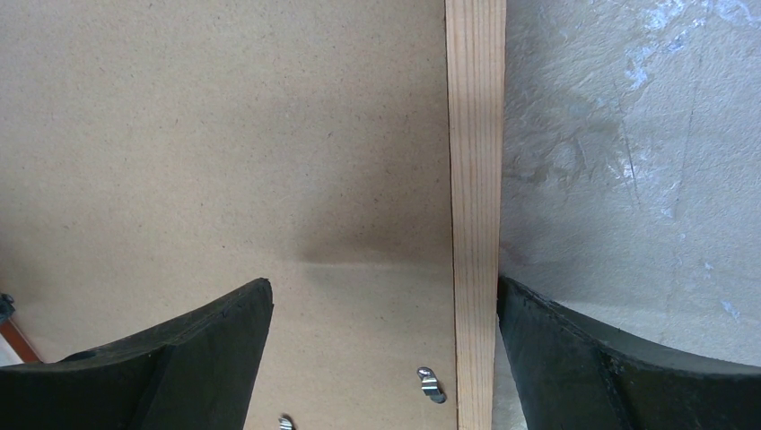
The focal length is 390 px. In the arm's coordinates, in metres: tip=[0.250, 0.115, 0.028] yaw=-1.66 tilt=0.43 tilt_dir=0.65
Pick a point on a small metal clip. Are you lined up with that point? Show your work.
Small metal clip: pixel (429, 381)
Going straight down, the gripper lands at: (389, 275)
Offset right in the picture ≈ 0.018 m
Offset up in the picture ≈ -0.057 m
Picture right, in the arm's axes = (cos(yaw), sin(yaw)) = (cos(-1.66), sin(-1.66)) = (-0.089, -0.996)
Picture up, in the arm's axes = (-sin(yaw), cos(yaw)) = (0.996, -0.089)
Move = offset right × picture right + offset up × picture up = 0.018 × (-0.089, -0.996) + (-0.057) × (0.996, -0.089) = (-0.058, -0.013) m
New position = tip + move = (0.250, 0.115) + (-0.058, -0.013) = (0.192, 0.102) m
Length of the move = √((-0.058)² + (-0.013)²) = 0.059 m
Lined up (within 0.02 m)? 0.059 ≥ 0.02, so no
